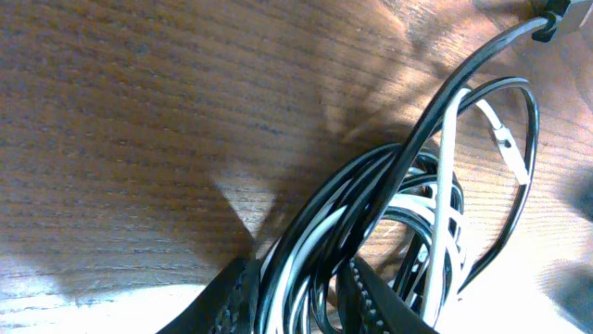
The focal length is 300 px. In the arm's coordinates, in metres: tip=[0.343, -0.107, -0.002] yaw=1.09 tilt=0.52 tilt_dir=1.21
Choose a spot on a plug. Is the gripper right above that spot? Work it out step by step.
Plug: at (569, 22)
Where the gripper would land: (295, 274)
Offset right in the picture ≈ 0.126 m
Offset up in the picture ≈ 0.076 m
Picture right, in the arm's axes = (cos(yaw), sin(yaw)) = (cos(1.09), sin(1.09)) = (0.462, 0.887)
Picture up, in the arm's axes = (-sin(yaw), cos(yaw)) = (-0.887, 0.462)
Move = offset right * picture right + offset up * picture up = 0.126 * (0.462, 0.887) + 0.076 * (-0.887, 0.462) = (-0.009, 0.147) m
Target = tip + move = (0.343, -0.107) + (-0.009, 0.147) = (0.334, 0.040) m
Distance to move = sqrt((-0.009)^2 + 0.147^2) = 0.147 m
Lined up (within 0.02 m)? 0.147 >= 0.02, so no
